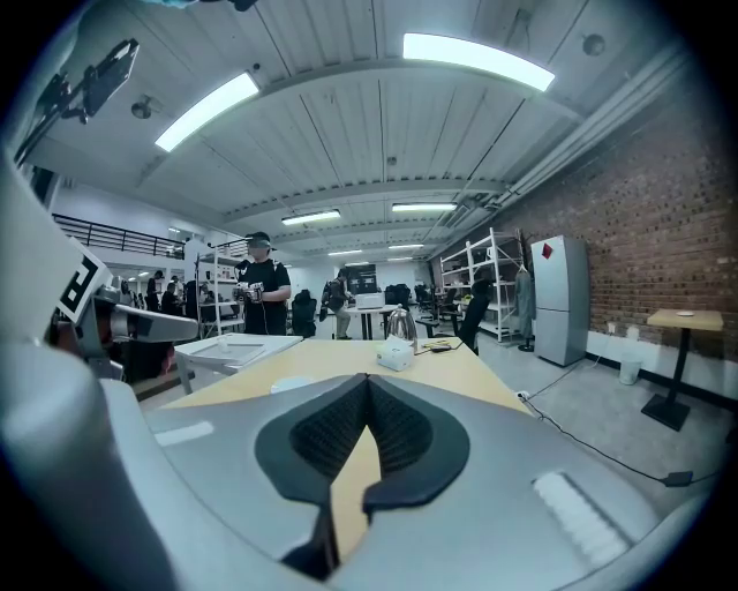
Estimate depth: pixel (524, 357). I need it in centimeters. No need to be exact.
186
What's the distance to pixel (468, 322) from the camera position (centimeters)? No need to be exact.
138
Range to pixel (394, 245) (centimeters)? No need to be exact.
531
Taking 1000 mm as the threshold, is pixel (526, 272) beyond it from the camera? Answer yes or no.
Yes
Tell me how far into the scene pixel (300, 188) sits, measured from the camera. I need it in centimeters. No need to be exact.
265
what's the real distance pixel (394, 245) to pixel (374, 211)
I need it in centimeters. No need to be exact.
165
